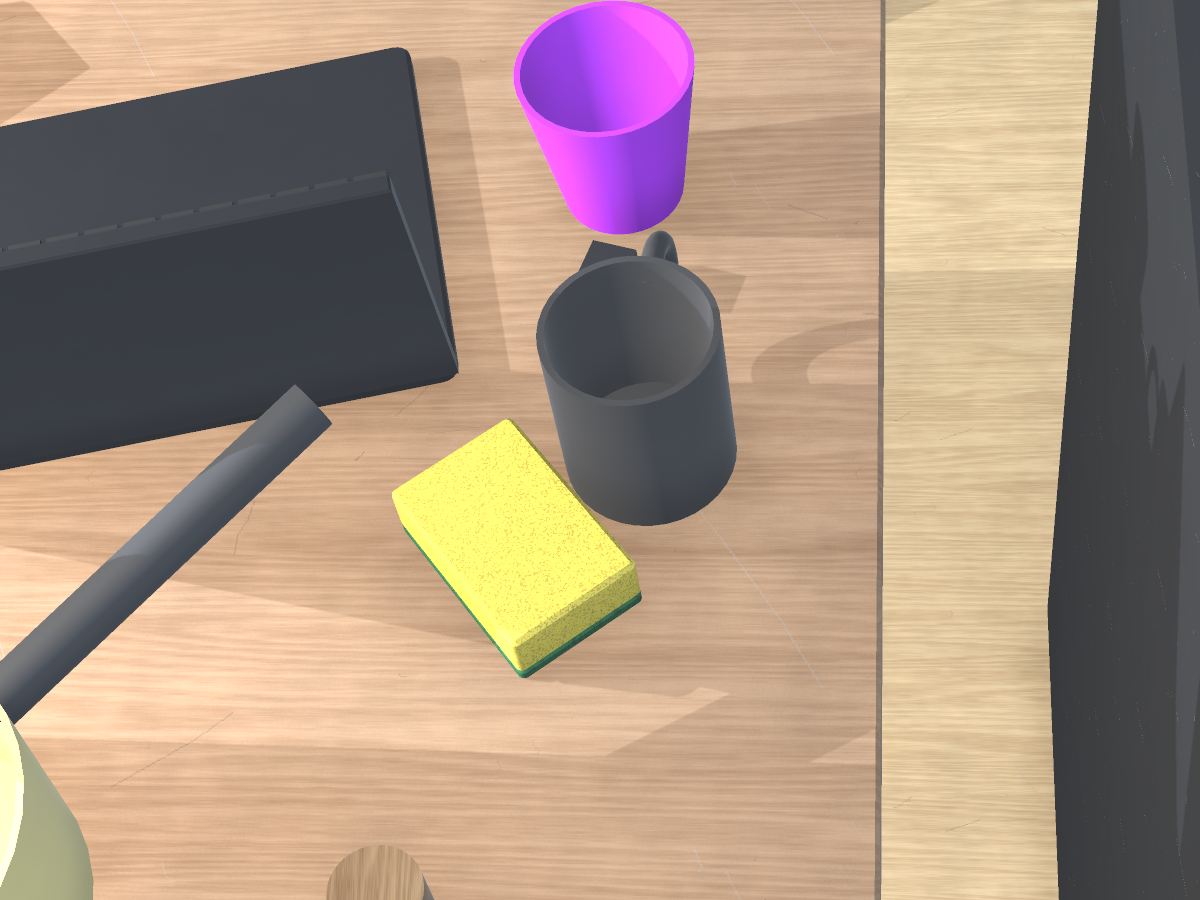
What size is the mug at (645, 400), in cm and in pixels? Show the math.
Physical size ≈ 11.8 cm
Edges: (611, 259), (674, 521)
Size in pixels = √((674 - 611)² + (521 - 259)²) = 269 px
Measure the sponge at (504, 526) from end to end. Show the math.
Physical size ≈ 10.1 cm
Edges: (448, 455), (589, 635)
Size in pixels = √((589 - 448)² + (635 - 455)²) = 229 px
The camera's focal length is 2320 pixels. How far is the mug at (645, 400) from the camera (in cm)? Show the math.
Depth = focal length · physical size / size in pixels = 2320 · 11.8 / 269 = 101.8 cm
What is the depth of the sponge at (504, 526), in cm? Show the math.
Depth = focal length · physical size / size in pixels = 2320 · 10.1 / 229 = 102.3 cm
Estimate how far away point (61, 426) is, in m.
1.031
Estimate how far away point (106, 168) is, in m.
1.145
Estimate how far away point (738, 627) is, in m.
0.976
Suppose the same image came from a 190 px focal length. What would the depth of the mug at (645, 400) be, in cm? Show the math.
Depth = focal length · physical size / size in pixels = 190 · 11.8 / 269 = 8.3 cm
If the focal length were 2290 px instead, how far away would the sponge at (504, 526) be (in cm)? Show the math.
Depth = focal length · physical size / size in pixels = 2290 · 10.1 / 229 = 101.0 cm
